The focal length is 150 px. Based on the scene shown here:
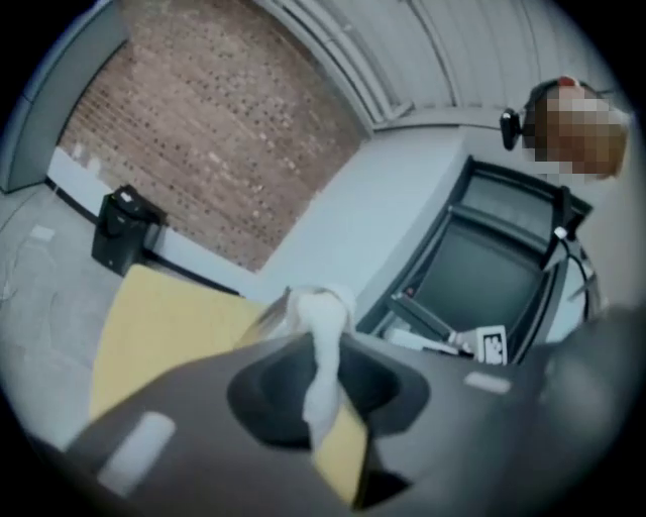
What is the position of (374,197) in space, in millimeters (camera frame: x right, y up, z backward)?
(387, 480, -1104)

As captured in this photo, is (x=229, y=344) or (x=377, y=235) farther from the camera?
(x=377, y=235)

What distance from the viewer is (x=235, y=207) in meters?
1.266

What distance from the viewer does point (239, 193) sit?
123.0cm

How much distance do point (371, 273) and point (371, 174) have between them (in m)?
0.971

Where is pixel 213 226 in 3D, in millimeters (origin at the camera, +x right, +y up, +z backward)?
(-1046, 303, -1224)

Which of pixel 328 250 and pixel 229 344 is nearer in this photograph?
pixel 229 344

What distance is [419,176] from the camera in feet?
3.032

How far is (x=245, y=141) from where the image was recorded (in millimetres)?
1049

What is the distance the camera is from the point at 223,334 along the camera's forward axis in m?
0.307

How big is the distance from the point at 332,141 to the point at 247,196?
1088 mm

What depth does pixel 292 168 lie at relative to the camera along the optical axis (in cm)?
137.4

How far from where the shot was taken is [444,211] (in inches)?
37.55

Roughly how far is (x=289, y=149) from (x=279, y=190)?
0.414 meters

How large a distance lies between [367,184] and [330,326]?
1.383 m

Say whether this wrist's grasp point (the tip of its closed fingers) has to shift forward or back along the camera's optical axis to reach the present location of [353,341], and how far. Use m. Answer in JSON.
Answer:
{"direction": "back", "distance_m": 0.024}

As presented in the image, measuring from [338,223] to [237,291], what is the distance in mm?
1381

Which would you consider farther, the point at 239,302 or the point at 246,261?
the point at 246,261

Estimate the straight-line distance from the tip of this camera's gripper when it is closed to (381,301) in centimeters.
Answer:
97.6

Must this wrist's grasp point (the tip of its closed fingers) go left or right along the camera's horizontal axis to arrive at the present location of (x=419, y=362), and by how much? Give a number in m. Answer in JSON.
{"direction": "right", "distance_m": 0.040}

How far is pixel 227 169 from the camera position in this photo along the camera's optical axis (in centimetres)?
108.1

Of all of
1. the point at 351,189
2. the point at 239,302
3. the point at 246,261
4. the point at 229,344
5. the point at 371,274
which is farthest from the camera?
the point at 246,261

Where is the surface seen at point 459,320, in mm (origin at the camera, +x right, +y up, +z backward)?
(977, -449, -845)

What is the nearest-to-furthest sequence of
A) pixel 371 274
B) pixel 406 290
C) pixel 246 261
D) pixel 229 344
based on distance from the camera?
pixel 229 344
pixel 371 274
pixel 406 290
pixel 246 261

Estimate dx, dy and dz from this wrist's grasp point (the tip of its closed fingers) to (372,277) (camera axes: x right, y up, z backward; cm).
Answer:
(26.1, -4.9, -72.1)

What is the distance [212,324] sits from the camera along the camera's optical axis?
307 mm

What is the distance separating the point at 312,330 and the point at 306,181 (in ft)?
5.494
